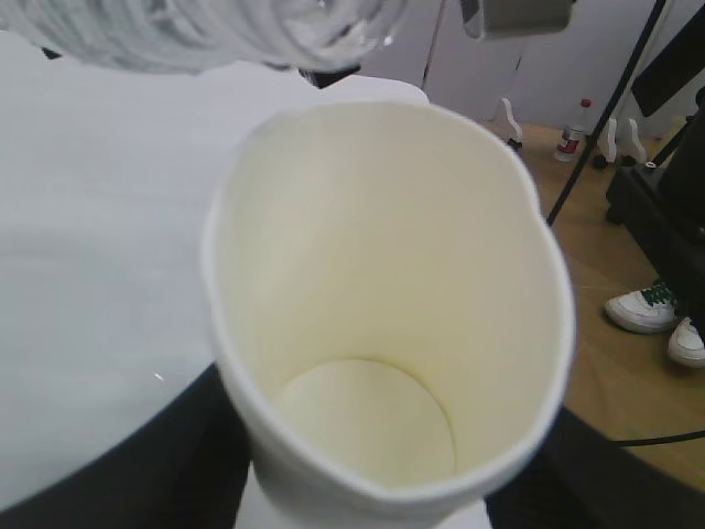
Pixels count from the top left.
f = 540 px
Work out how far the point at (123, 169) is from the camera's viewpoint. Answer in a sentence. In this image, the depth of the point at (123, 169) is roughly 341 mm.
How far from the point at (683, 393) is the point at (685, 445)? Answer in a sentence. The 3D distance between the point at (685, 445) and the point at (683, 393) comes to 138 mm.
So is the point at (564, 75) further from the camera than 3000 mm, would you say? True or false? False.
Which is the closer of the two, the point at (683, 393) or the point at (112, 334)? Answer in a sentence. Of the point at (683, 393) and the point at (112, 334), the camera is closer to the point at (112, 334).
